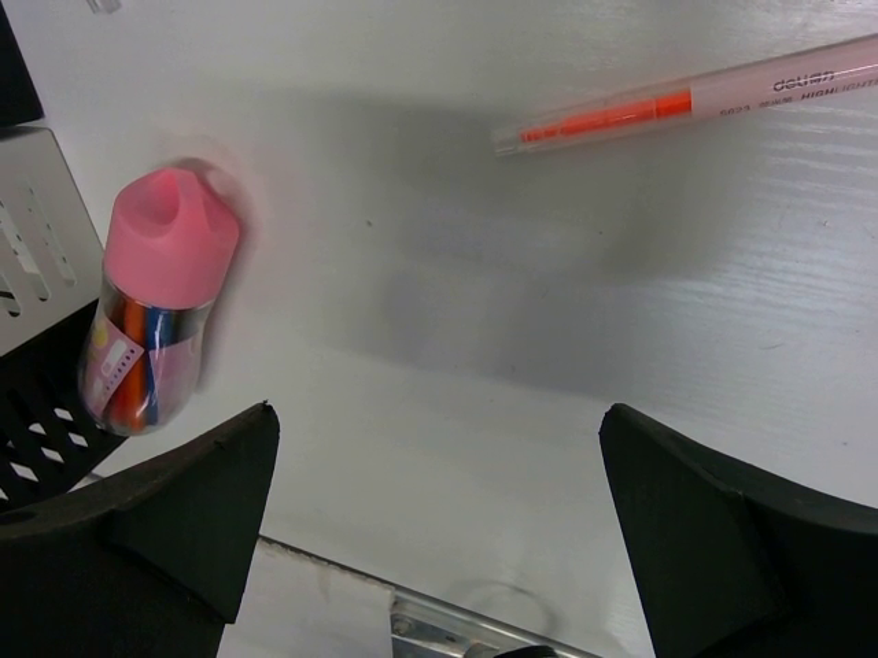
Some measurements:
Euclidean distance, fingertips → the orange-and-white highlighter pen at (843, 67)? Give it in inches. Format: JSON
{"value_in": 5.0}

